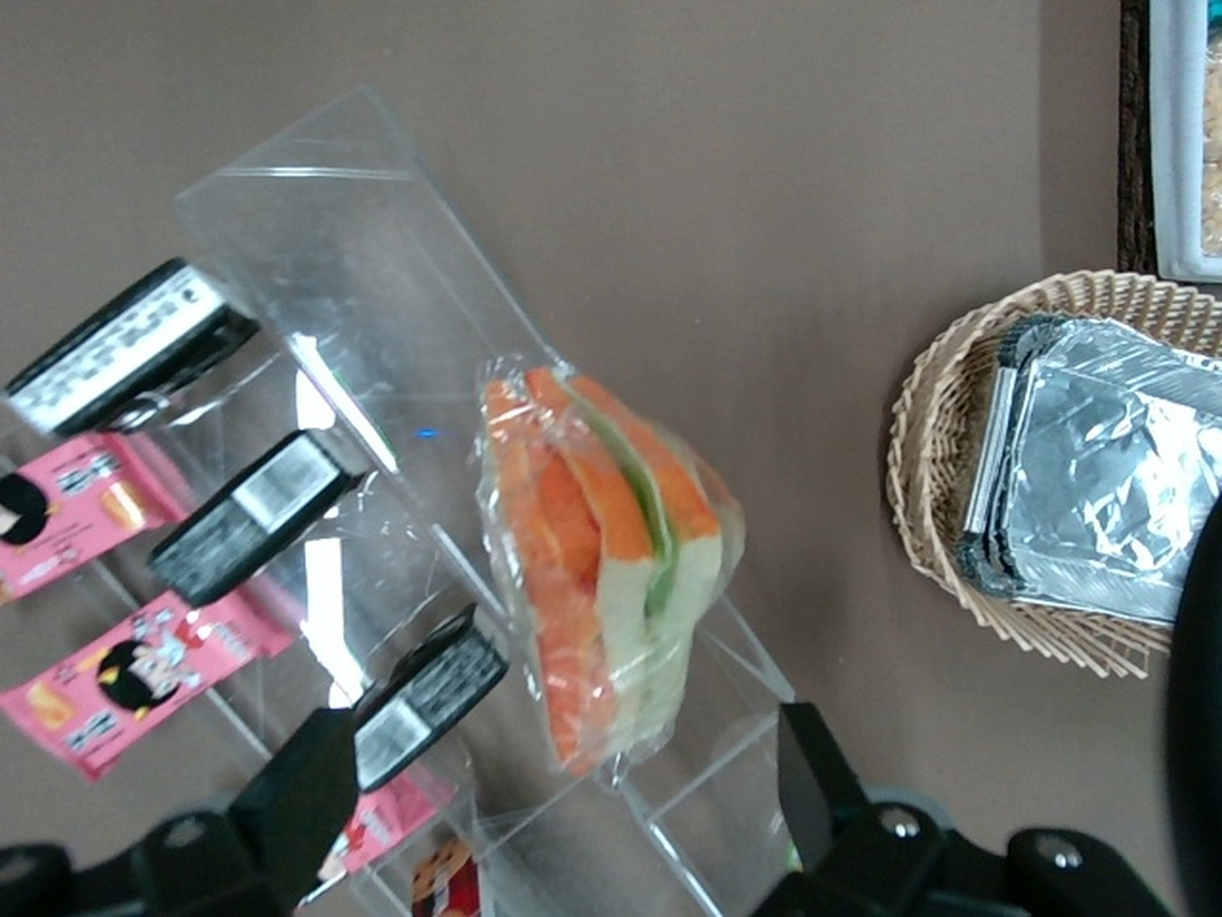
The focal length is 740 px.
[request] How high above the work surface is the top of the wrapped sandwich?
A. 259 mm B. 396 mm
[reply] A.
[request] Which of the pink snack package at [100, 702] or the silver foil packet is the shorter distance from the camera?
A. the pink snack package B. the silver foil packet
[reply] A.
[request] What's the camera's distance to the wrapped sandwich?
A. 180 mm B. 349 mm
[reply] A.
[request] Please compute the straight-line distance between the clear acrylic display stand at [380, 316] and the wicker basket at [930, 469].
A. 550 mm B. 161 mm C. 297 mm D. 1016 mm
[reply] C.
